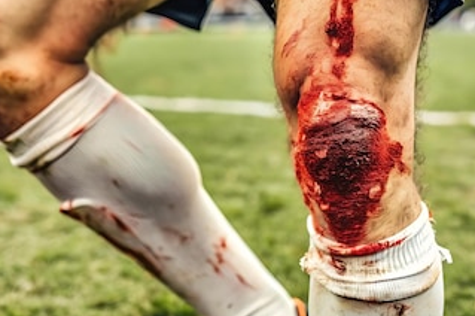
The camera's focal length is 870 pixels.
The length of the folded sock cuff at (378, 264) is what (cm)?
12.0 cm
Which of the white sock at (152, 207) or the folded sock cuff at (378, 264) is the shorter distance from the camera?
The folded sock cuff
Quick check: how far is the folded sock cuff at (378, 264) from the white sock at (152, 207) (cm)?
26.1 cm
